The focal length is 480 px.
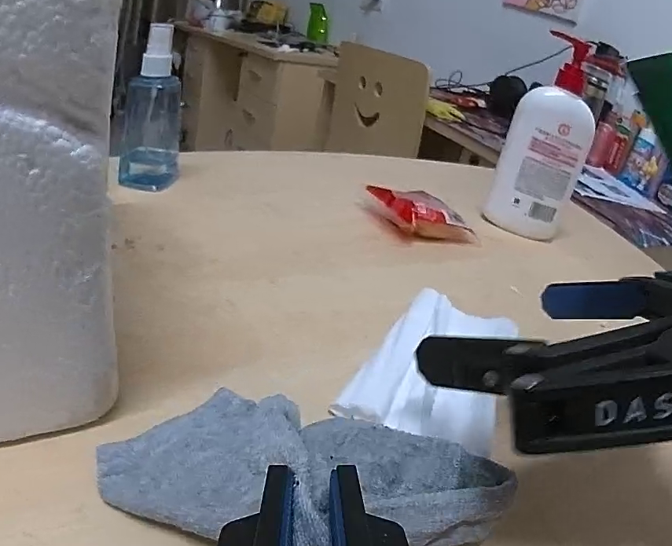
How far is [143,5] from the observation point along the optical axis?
110.45 inches

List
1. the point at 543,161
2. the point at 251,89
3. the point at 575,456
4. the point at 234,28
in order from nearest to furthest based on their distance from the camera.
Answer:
1. the point at 575,456
2. the point at 543,161
3. the point at 251,89
4. the point at 234,28

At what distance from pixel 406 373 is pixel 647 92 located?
0.501ft

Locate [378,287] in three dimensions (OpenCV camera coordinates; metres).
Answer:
(0.026, 0.008, 0.292)

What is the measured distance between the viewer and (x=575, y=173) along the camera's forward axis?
1.321 ft

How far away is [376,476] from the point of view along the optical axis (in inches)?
5.13

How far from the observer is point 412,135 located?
0.939 m

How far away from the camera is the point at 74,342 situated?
136 millimetres

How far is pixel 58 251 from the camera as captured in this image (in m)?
0.119

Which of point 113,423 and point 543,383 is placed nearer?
point 543,383

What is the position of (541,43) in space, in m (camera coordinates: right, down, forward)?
(0.619, -0.718, 1.263)

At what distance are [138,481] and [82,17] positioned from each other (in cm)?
13.7

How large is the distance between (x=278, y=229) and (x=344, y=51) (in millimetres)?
941

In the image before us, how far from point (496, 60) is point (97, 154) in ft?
5.192

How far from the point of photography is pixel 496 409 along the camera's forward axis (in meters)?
0.220

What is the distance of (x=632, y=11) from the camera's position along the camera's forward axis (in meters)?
0.986

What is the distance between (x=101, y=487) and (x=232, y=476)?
46mm

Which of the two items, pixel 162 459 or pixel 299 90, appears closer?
pixel 162 459

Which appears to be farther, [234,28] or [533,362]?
[234,28]

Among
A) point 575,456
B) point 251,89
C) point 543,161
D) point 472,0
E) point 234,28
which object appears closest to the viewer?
point 575,456

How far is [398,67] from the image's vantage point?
37.18 inches

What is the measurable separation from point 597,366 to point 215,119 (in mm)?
2446

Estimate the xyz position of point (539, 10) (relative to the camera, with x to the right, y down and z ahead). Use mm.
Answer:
(623, -831, 1241)
